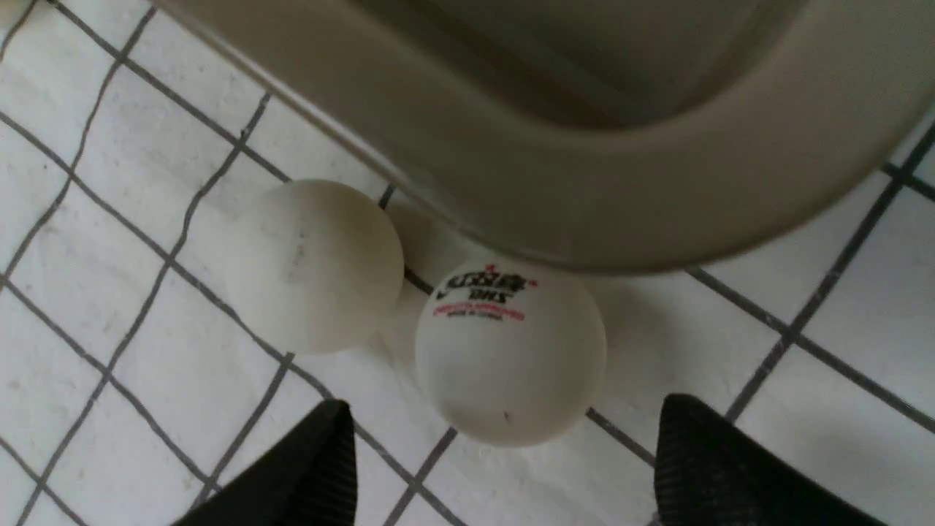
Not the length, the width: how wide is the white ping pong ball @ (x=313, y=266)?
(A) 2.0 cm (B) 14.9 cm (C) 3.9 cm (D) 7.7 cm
(C) 3.9 cm
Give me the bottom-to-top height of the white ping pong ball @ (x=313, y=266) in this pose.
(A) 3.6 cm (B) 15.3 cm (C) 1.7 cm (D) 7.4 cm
(A) 3.6 cm
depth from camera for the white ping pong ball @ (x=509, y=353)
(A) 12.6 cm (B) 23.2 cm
(A) 12.6 cm
